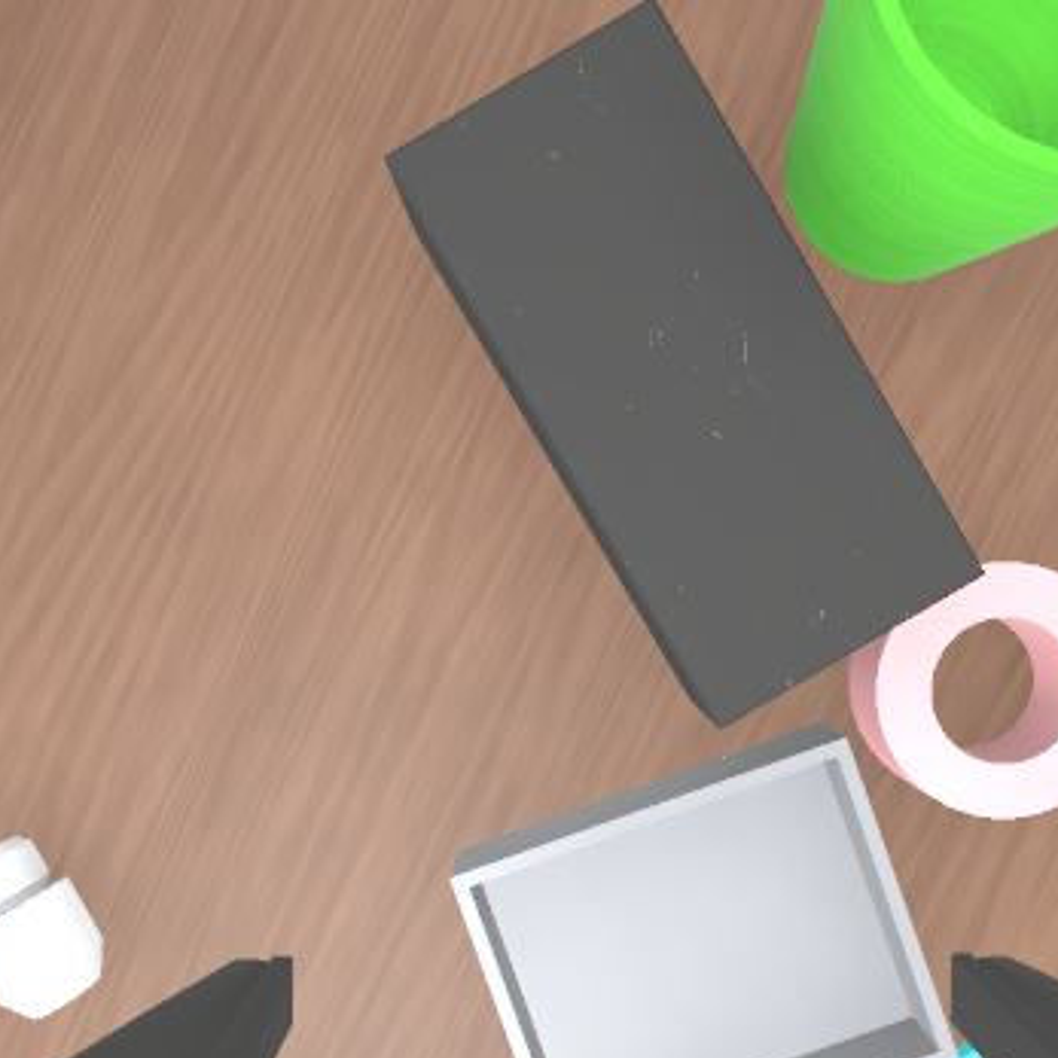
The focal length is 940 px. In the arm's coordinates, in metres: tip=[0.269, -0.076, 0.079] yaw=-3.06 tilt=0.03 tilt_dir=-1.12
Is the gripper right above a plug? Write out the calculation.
Plug: pixel (25, 928)
Going straight down, the gripper lands at: (586, 776)
Gap right in the picture ≈ -0.122 m
Gap up in the picture ≈ -0.027 m
Picture right, in the arm's axes = (cos(yaw), sin(yaw)) = (cos(-3.06), sin(-3.06)) = (-0.997, -0.082)
Picture up, in the arm's axes = (-sin(yaw), cos(yaw)) = (0.082, -0.997)
Move = gap right · picture right + gap up · picture up = -0.122 · (-0.997, -0.082) + (-0.027) · (0.082, -0.997) = (0.119, 0.037) m
Goal = tip + move = (0.269, -0.076) + (0.119, 0.037) = (0.388, -0.039) m
Distance to move = √(0.119² + 0.037²) = 0.125 m
Lined up (within 0.02 m)? 0.125 ≥ 0.02, so no
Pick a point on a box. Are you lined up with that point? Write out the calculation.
Box: pixel (681, 367)
Going straight down, the gripper lands at: (586, 776)
Gap right in the picture ≈ 0.016 m
Gap up in the picture ≈ 0.088 m
Picture right, in the arm's axes = (cos(yaw), sin(yaw)) = (cos(-3.06), sin(-3.06)) = (-0.997, -0.082)
Picture up, in the arm's axes = (-sin(yaw), cos(yaw)) = (0.082, -0.997)
Move = gap right · picture right + gap up · picture up = 0.016 · (-0.997, -0.082) + 0.088 · (0.082, -0.997) = (-0.009, -0.089) m
Goal = tip + move = (0.269, -0.076) + (-0.009, -0.089) = (0.260, -0.165) m
Distance to move = √((-0.009)² + (-0.089)²) = 0.089 m
Lined up (within 0.02 m)? 0.089 ≥ 0.02, so no
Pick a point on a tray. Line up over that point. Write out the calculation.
Tray: pixel (702, 955)
Going straight down, the gripper lands at: (586, 776)
Gap right in the picture ≈ 0.028 m
Gap up in the picture ≈ -0.041 m
Picture right, in the arm's axes = (cos(yaw), sin(yaw)) = (cos(-3.06), sin(-3.06)) = (-0.997, -0.082)
Picture up, in the arm's axes = (-sin(yaw), cos(yaw)) = (0.082, -0.997)
Move = gap right · picture right + gap up · picture up = 0.028 · (-0.997, -0.082) + (-0.041) · (0.082, -0.997) = (-0.031, 0.039) m
Goal = tip + move = (0.269, -0.076) + (-0.031, 0.039) = (0.238, -0.037) m
Distance to move = √((-0.031)² + 0.039²) = 0.050 m
Lined up before moving (within 0.02 m)? 0.050 ≥ 0.02, so no
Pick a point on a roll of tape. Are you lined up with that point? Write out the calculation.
Roll of tape: pixel (1053, 718)
Going straight down, the gripper lands at: (586, 776)
Gap right in the picture ≈ 0.104 m
Gap up in the picture ≈ 0.017 m
Picture right, in the arm's axes = (cos(yaw), sin(yaw)) = (cos(-3.06), sin(-3.06)) = (-0.997, -0.082)
Picture up, in the arm's axes = (-sin(yaw), cos(yaw)) = (0.082, -0.997)
Move = gap right · picture right + gap up · picture up = 0.104 · (-0.997, -0.082) + 0.017 · (0.082, -0.997) = (-0.102, -0.025) m
Goal = tip + move = (0.269, -0.076) + (-0.102, -0.025) = (0.167, -0.101) m
Distance to move = √((-0.102)² + (-0.025)²) = 0.105 m
Lined up (within 0.02 m)? 0.105 ≥ 0.02, so no
